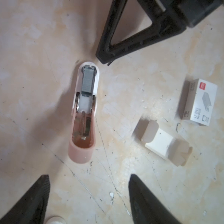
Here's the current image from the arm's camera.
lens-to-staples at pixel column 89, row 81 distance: 5.8 in.
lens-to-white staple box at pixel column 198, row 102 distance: 7.5 in.
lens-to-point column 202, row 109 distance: 7.6 in.
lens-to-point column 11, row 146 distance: 5.3 in.
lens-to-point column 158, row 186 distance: 7.6 in.
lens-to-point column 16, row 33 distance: 5.4 in.
